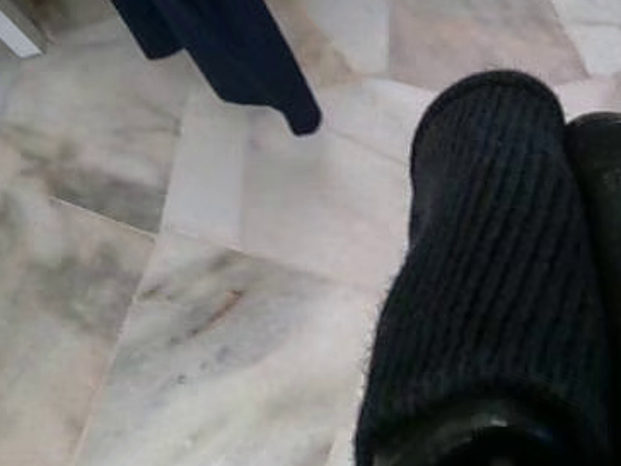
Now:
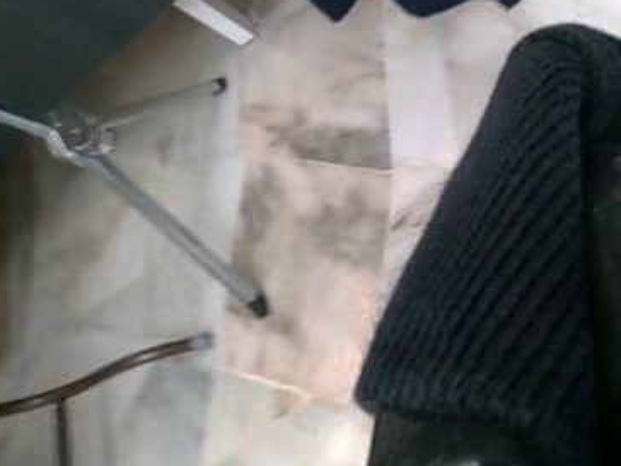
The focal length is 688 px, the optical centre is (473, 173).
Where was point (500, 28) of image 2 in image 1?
hidden
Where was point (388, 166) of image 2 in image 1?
[154, 229]
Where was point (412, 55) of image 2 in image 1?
[214, 123]
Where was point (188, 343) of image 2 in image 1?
out of view
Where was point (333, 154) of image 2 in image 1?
[94, 201]
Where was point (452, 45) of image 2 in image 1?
[258, 128]
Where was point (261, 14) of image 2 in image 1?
[57, 32]
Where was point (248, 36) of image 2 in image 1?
[33, 50]
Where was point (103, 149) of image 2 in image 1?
out of view
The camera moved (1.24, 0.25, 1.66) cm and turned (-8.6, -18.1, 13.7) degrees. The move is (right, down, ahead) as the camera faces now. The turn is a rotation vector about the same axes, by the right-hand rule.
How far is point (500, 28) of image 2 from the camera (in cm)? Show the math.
Same point in image 1: hidden, so can't triangulate
Depth ~ 98.4 cm
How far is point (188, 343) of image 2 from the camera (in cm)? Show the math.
Same point in image 1: out of view, so can't triangulate
Depth ~ 105.5 cm
